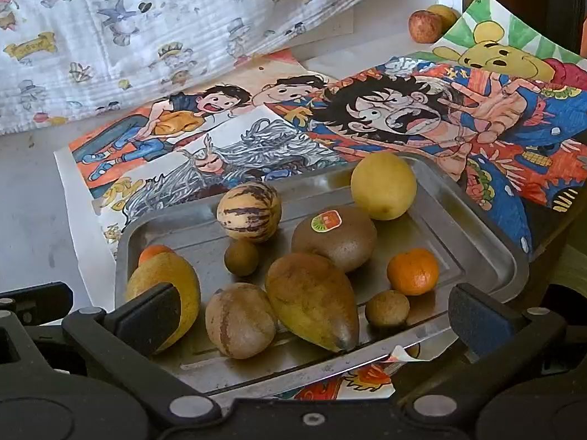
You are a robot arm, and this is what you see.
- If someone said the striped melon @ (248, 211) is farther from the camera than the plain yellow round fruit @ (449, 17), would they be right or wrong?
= wrong
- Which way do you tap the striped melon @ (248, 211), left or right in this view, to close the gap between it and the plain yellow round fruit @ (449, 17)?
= right
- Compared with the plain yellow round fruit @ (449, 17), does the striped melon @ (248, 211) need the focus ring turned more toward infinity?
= no
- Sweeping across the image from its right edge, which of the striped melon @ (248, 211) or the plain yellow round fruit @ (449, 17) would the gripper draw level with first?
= the plain yellow round fruit
